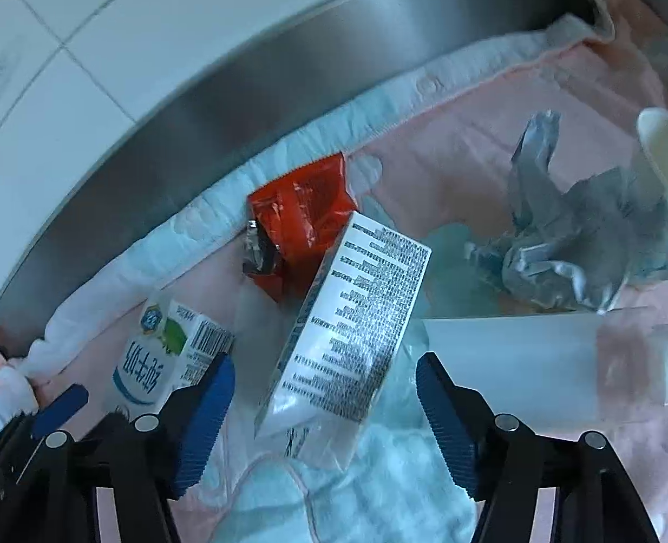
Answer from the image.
line length the crumpled silver bag located at (550, 240) to the point at (217, 100)	25.4 cm
the point at (488, 316) → the point at (515, 402) length	5.1 cm
camera range to the crumpled silver bag located at (550, 240)	13.2 cm
the point at (72, 373)–the point at (408, 210) distance	40.1 cm
depth to the point at (251, 488)	17.1 cm
